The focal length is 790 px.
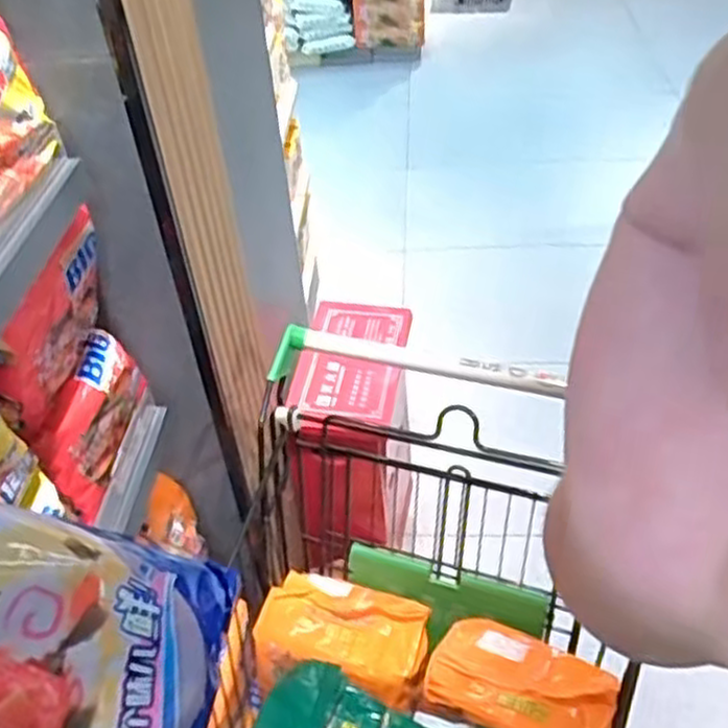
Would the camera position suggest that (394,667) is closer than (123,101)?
No

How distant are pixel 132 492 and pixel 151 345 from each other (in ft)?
0.644

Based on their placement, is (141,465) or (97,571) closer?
(97,571)

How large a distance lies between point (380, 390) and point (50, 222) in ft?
2.947

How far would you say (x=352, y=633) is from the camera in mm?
988

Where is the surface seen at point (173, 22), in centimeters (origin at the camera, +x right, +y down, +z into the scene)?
(-21.0, -37.8, 86.2)

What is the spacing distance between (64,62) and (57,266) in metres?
0.201

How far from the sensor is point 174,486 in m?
1.168

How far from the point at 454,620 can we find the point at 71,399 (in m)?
0.547

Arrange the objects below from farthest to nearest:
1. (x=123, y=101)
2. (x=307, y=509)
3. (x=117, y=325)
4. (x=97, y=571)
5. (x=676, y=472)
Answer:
1. (x=307, y=509)
2. (x=117, y=325)
3. (x=123, y=101)
4. (x=97, y=571)
5. (x=676, y=472)

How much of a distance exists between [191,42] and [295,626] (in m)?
0.736

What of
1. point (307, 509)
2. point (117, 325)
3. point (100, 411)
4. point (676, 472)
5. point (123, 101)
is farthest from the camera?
point (307, 509)

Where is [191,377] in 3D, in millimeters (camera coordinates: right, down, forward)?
(-232, 18, 1052)

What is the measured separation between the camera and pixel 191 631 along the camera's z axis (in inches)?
7.35

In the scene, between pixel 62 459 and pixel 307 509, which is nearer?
pixel 62 459

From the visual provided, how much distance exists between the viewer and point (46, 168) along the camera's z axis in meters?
0.759

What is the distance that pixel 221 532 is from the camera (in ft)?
4.139

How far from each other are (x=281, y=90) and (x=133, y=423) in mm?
1707

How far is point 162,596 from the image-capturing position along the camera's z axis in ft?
0.606

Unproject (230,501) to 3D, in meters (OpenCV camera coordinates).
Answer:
(-0.210, 0.216, 1.231)

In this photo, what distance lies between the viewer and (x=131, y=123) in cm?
81.1

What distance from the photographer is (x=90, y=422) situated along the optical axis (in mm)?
866

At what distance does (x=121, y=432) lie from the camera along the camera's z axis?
93.3 cm
